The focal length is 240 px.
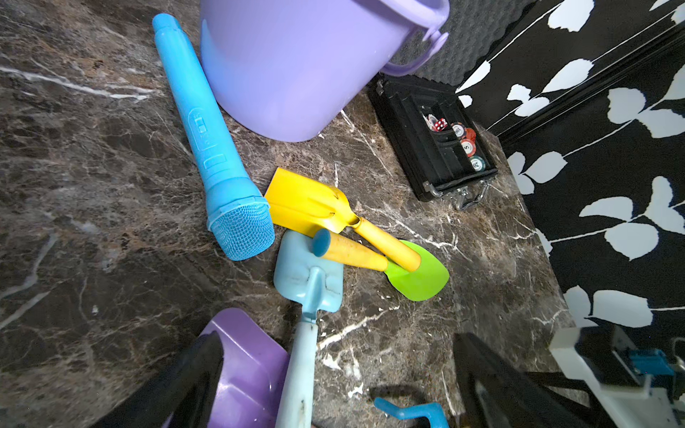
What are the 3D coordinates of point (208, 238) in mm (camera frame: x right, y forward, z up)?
(-107, 202, -24)

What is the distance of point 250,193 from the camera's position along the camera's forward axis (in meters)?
0.188

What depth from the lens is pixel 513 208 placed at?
0.604 meters

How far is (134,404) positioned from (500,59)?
0.775 meters

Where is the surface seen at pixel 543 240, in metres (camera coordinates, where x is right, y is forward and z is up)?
(0.592, 0.684, -0.088)

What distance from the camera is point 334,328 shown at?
0.761ft

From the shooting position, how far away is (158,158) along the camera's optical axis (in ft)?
0.669

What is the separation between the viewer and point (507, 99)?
2.223 ft

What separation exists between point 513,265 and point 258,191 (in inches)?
20.83

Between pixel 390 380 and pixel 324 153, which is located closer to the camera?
pixel 390 380

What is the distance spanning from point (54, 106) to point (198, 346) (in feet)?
0.722

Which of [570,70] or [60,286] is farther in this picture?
[570,70]

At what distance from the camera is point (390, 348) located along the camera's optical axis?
256 mm

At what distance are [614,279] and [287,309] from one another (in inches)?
30.70

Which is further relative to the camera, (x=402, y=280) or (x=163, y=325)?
(x=402, y=280)

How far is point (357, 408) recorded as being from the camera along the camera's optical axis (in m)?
0.214

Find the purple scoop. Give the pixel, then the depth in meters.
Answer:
[244,363], 0.173 meters

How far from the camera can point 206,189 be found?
7.52 inches
